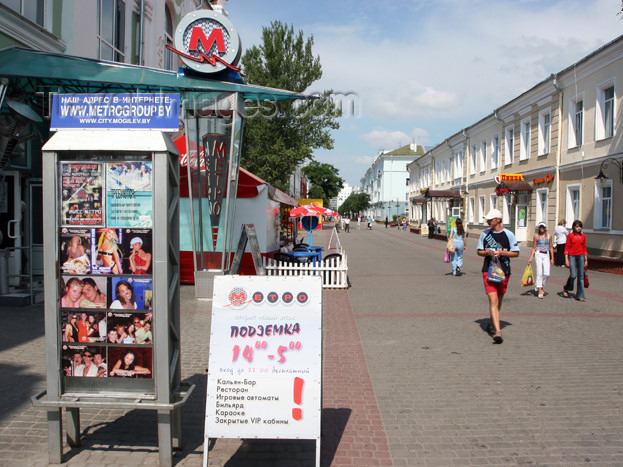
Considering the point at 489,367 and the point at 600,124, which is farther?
the point at 600,124

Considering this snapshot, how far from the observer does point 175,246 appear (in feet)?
13.1

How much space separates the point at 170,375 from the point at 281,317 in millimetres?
963

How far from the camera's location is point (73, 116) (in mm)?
3783

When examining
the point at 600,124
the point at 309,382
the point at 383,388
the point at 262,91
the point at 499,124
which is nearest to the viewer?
the point at 309,382

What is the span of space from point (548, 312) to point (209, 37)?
27.0 ft

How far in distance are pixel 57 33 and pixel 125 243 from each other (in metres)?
9.97

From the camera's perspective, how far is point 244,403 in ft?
11.8

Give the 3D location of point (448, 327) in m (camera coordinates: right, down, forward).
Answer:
(2.19, 1.50, 8.03)

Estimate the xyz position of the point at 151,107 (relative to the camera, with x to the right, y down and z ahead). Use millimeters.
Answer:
(-1177, -928, 3762)

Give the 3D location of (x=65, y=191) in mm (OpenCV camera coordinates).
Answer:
(-1820, -311, 3800)

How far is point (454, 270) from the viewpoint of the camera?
14922 mm

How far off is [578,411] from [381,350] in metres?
2.62

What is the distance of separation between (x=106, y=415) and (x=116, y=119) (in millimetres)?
2675

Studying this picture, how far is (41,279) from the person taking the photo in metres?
11.5

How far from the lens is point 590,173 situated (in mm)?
19059

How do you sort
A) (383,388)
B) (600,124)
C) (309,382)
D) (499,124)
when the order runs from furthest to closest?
(499,124) > (600,124) > (383,388) > (309,382)

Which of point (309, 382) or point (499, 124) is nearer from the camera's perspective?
point (309, 382)

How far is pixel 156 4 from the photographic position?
693 inches

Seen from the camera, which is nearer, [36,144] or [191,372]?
[191,372]

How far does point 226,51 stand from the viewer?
9.93 metres

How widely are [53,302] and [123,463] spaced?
129 cm

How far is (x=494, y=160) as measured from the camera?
3086 cm
